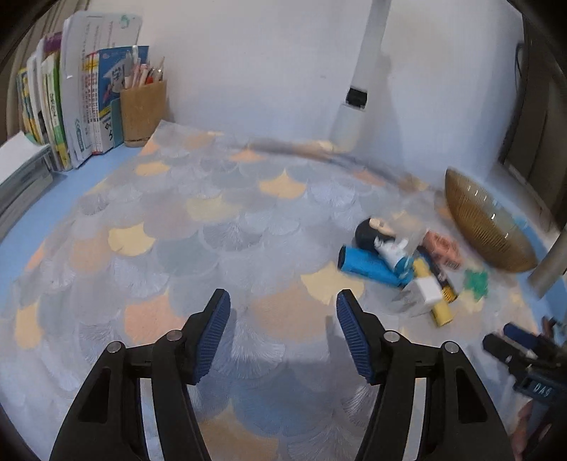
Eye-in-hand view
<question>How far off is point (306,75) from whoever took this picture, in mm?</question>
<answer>307</answer>
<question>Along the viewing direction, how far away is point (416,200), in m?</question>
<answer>0.32</answer>
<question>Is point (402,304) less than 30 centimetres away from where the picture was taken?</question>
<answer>yes</answer>
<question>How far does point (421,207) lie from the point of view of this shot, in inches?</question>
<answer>12</answer>
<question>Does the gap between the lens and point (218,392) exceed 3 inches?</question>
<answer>yes</answer>
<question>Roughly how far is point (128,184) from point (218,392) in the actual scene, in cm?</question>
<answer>26</answer>
